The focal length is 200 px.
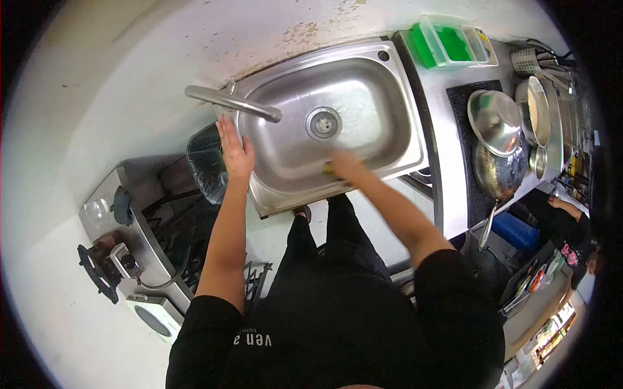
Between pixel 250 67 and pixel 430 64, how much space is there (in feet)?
1.418

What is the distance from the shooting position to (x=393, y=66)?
379 mm

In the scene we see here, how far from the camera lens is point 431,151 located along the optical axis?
452mm

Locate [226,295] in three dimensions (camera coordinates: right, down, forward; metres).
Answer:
(-0.125, 0.165, 0.286)

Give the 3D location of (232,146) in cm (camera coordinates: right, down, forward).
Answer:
(-16.1, -11.7, 42.9)

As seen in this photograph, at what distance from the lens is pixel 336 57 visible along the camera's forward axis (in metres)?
0.389

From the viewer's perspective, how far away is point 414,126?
426 mm

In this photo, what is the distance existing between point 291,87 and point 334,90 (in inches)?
5.44

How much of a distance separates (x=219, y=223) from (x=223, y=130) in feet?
0.738

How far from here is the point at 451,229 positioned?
478mm

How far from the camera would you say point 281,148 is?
0.584 m

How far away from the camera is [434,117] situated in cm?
38.4

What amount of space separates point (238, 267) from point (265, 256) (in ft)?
4.186

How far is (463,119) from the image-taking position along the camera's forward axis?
363 mm

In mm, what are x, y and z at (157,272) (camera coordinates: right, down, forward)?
(-613, 317, 633)

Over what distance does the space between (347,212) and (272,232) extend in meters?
0.748

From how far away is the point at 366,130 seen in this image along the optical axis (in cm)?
56.5
